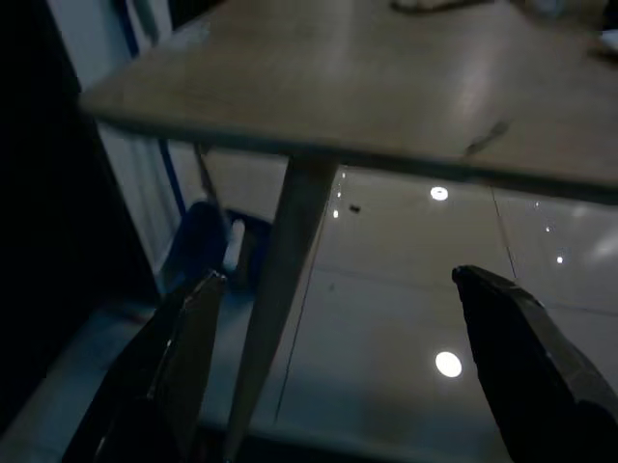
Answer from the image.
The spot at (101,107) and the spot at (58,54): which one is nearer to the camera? the spot at (101,107)
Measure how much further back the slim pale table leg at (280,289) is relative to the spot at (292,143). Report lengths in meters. 0.226 meters
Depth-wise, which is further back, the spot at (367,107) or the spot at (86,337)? the spot at (86,337)
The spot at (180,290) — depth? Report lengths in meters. 0.092 meters
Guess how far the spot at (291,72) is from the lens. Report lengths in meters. 0.307 meters
